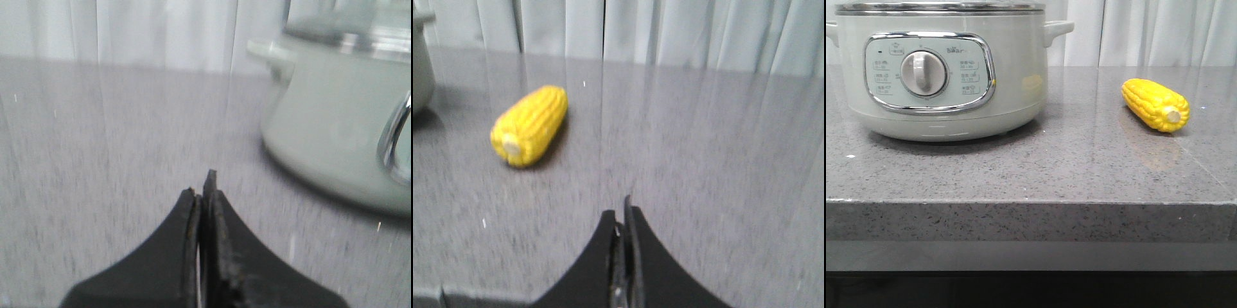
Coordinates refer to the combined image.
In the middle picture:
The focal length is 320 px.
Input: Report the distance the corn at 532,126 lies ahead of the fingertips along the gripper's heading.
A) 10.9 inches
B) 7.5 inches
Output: B)
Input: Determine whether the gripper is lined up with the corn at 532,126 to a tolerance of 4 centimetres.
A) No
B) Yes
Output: A)
